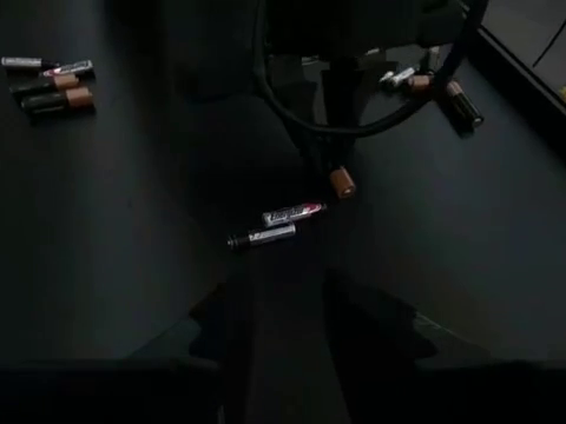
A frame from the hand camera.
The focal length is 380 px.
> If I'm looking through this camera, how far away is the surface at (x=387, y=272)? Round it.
25cm
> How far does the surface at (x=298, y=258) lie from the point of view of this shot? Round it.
24cm
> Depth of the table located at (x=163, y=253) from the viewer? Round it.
23cm
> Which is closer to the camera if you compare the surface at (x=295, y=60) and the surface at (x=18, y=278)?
The surface at (x=18, y=278)
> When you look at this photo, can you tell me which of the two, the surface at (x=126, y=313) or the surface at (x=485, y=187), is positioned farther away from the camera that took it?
The surface at (x=485, y=187)
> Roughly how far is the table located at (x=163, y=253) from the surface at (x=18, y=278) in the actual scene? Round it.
8cm
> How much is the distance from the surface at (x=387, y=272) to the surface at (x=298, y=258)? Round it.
6cm
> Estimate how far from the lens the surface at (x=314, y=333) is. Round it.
22cm
